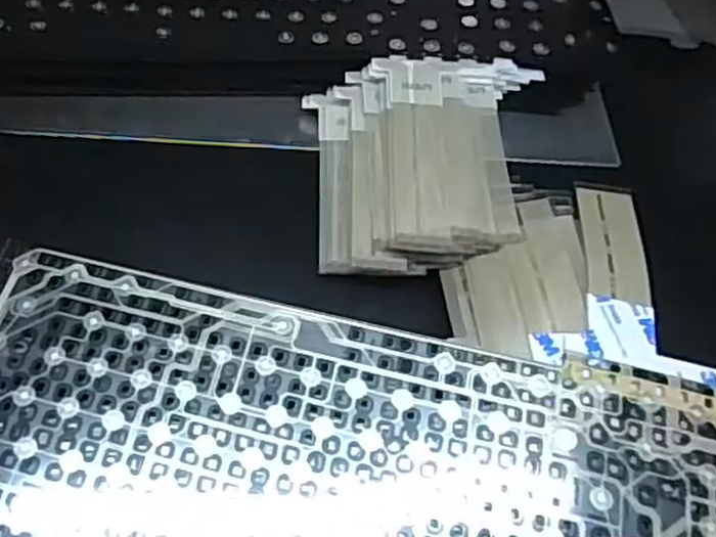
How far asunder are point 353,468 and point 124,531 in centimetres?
8.8

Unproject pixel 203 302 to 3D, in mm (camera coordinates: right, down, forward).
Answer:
(-68, 15, 309)

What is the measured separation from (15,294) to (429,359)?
0.18m

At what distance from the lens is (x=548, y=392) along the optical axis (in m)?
0.30

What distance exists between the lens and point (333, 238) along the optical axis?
0.36 meters

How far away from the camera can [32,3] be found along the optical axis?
397 millimetres

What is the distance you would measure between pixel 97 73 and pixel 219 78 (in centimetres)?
6.7

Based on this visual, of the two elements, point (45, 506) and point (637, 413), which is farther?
point (637, 413)

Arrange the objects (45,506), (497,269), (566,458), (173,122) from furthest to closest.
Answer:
(173,122)
(497,269)
(566,458)
(45,506)

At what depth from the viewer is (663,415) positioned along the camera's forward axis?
1.006ft

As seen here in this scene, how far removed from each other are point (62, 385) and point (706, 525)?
0.25m

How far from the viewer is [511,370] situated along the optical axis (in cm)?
30.8

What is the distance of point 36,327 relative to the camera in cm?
29.4

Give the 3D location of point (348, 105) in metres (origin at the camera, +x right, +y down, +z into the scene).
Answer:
(-0.006, -0.090, 0.400)

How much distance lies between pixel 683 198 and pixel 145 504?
1.432 feet

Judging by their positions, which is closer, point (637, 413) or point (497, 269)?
point (637, 413)

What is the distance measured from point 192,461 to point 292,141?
7.74 inches

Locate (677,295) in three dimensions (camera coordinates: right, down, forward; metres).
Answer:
(0.225, 0.018, 0.553)

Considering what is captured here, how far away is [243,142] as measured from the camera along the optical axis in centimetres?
40.3

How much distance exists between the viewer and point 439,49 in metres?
0.40

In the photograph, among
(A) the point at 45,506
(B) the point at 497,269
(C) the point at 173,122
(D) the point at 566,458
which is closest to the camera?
(A) the point at 45,506

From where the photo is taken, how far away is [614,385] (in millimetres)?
310

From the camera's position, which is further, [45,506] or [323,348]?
[323,348]
